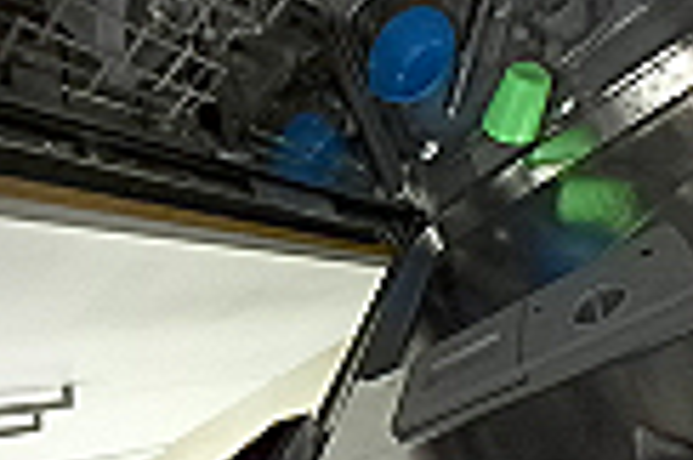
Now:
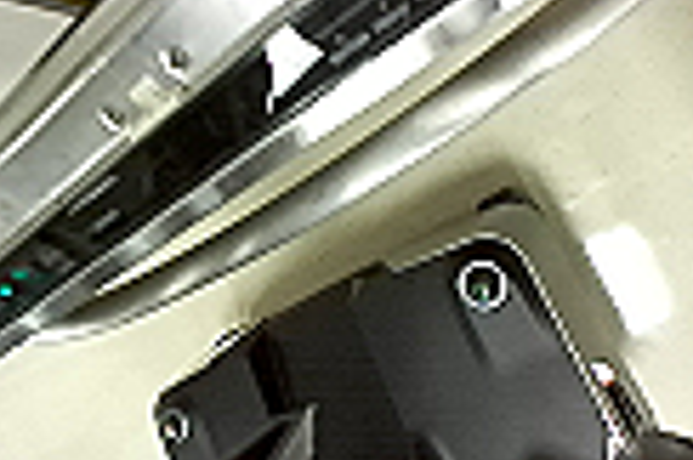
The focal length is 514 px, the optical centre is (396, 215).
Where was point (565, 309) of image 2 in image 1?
out of view
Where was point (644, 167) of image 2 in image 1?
out of view
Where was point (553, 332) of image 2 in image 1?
out of view
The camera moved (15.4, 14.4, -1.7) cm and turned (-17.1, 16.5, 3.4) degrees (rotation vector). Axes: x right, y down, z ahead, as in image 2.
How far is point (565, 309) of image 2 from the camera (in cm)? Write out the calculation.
In image 1: out of view, so can't triangulate
Depth by eye ≈ 57.5 cm
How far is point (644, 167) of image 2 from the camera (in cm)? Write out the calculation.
In image 1: out of view, so can't triangulate
Depth by eye ≈ 75.7 cm
